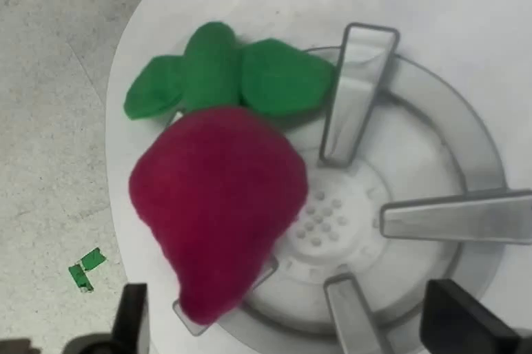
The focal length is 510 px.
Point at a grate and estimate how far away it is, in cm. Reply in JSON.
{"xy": [460, 217], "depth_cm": 17.5}
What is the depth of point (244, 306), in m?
0.219
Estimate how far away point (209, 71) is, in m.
0.192
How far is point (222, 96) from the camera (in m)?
0.191
